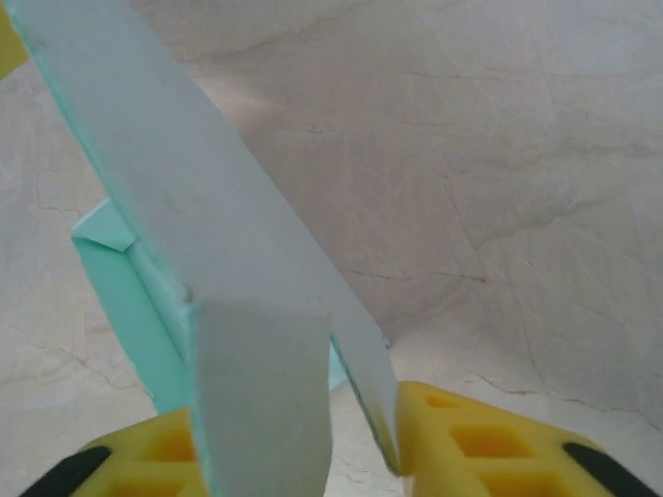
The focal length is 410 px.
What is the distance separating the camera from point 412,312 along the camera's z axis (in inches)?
8.07

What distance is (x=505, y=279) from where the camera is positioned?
19.7 centimetres

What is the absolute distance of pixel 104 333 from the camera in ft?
0.813

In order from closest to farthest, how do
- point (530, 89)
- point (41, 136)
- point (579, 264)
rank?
1. point (579, 264)
2. point (530, 89)
3. point (41, 136)

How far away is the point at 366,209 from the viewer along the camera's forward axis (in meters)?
0.224

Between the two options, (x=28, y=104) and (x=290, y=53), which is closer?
(x=290, y=53)

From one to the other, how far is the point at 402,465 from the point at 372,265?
130 millimetres

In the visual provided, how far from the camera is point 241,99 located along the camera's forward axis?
26.2 cm

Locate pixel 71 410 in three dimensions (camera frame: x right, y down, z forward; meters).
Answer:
(-0.152, 0.096, 0.241)

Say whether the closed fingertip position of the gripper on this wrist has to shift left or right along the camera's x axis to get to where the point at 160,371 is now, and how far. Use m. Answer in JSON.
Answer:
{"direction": "left", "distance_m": 0.089}

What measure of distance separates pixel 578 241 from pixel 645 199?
0.036 m

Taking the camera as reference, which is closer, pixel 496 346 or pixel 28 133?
pixel 496 346

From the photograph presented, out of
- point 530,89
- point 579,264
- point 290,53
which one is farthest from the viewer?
point 290,53

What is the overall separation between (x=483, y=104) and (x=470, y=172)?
40 millimetres

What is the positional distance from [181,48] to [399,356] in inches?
10.01

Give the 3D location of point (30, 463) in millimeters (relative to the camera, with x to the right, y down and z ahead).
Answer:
(-176, 127, 240)

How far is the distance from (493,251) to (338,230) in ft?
0.265

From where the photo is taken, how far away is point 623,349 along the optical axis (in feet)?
0.585

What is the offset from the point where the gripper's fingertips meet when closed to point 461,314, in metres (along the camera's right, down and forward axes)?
(0.064, -0.004, 0.106)

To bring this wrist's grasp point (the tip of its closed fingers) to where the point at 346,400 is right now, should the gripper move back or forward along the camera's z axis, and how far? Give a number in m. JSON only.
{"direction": "forward", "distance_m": 0.110}

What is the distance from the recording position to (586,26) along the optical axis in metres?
0.216

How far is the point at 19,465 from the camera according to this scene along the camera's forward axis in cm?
24.1

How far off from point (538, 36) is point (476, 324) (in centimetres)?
16.1

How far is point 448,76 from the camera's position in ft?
0.753

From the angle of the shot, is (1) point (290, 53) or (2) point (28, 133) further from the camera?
(2) point (28, 133)

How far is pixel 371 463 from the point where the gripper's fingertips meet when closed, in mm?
122

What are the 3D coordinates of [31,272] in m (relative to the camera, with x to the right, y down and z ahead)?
(-0.200, 0.016, 0.273)
